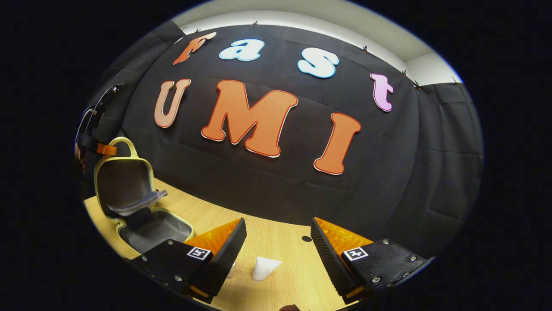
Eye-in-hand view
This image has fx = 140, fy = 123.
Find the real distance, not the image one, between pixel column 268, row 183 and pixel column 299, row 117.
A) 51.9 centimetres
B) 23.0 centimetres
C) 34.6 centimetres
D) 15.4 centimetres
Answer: C) 34.6 centimetres
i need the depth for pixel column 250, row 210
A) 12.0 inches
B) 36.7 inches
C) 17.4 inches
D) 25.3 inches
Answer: D) 25.3 inches
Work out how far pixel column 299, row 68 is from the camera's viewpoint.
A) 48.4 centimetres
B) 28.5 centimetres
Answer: A) 48.4 centimetres
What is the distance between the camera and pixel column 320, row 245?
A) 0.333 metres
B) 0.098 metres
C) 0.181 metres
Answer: B) 0.098 metres
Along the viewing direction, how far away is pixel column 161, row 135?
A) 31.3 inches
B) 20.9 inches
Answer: B) 20.9 inches
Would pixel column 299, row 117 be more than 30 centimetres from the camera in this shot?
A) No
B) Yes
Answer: B) Yes
